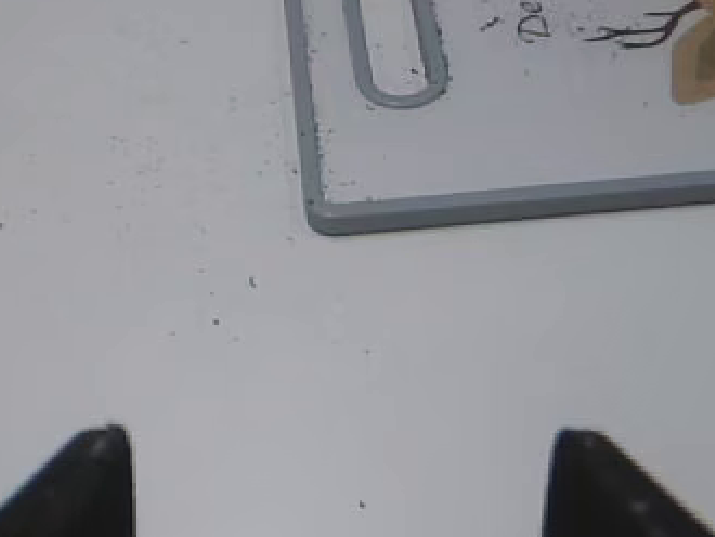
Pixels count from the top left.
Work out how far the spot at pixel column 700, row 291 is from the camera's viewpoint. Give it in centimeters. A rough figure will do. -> 40 centimeters
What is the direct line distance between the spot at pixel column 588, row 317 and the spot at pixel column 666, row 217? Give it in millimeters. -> 58 millimeters
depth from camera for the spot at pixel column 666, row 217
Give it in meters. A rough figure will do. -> 0.42 meters
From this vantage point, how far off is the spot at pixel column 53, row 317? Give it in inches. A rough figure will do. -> 16 inches
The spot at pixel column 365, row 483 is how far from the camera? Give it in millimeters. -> 355 millimeters
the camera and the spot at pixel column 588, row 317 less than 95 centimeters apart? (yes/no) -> yes
